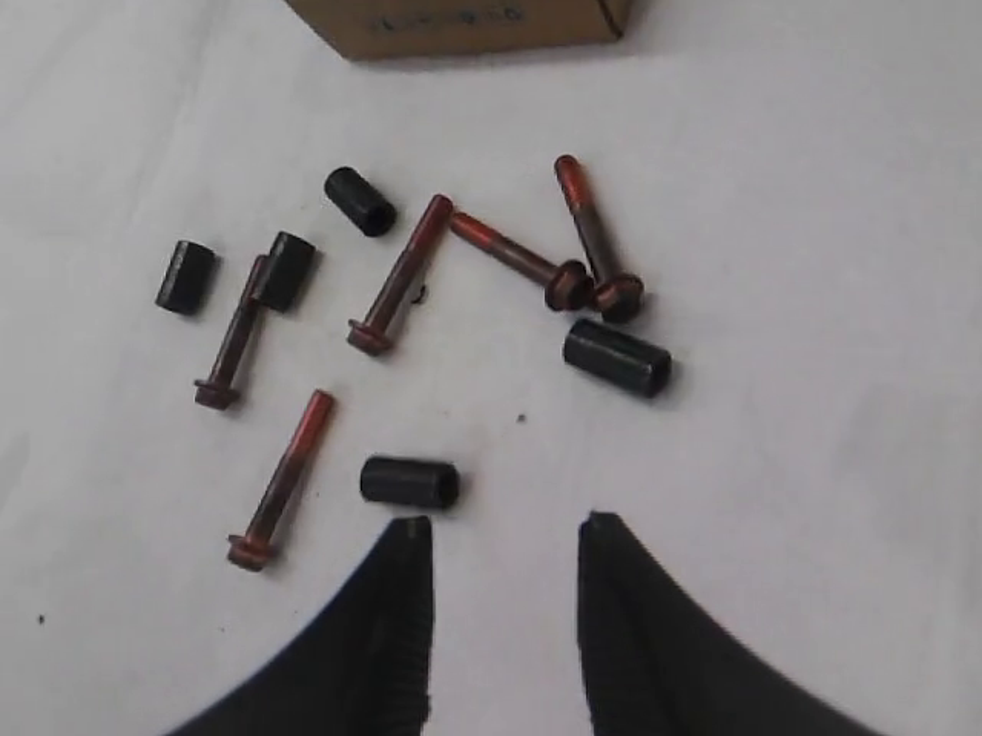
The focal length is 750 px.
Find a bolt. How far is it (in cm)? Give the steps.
Pixel: (280, 477)
Edge pixels: (241, 566), (335, 403)
Size in pixels = sqrt((335 - 241)**2 + (566 - 403)**2) = 188 px
Physical size ~ 7.7 cm
Depth = focal length * physical size / size in pixels = 750 * 7.7 / 188 = 30.7 cm
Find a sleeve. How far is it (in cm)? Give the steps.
Pixel: (410, 480)
Edge pixels: (359, 477), (459, 488)
Size in pixels = sqrt((459 - 359)**2 + (488 - 477)**2) = 101 px
Physical size ~ 4.0 cm
Depth = focal length * physical size / size in pixels = 750 * 4.0 / 101 = 29.7 cm
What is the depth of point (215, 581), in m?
0.331
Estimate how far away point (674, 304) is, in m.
0.278
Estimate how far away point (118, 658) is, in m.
0.341
